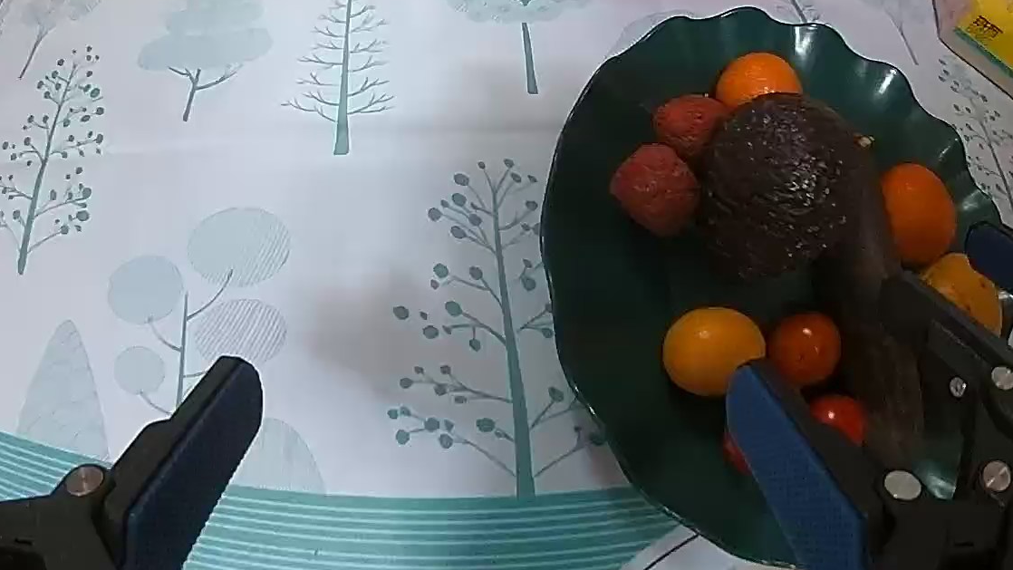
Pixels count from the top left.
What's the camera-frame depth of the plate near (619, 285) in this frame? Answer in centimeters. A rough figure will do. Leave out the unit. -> 19
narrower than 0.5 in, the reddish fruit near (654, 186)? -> no
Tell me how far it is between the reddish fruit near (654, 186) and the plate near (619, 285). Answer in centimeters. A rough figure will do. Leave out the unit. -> 4
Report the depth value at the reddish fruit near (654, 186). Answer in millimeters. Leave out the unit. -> 181
